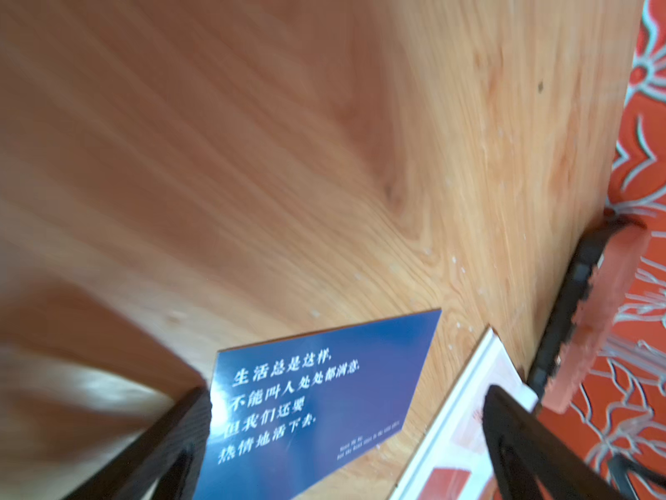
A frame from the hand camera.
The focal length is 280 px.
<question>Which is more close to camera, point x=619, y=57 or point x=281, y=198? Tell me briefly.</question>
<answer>Between point x=619, y=57 and point x=281, y=198, the one more in the foreground is point x=281, y=198.</answer>
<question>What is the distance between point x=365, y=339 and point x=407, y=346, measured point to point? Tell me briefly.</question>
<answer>Straight-line distance, point x=365, y=339 to point x=407, y=346: 43 mm.</answer>
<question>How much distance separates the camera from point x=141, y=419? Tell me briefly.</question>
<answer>In this image, the depth of point x=141, y=419 is roughly 86 mm.</answer>
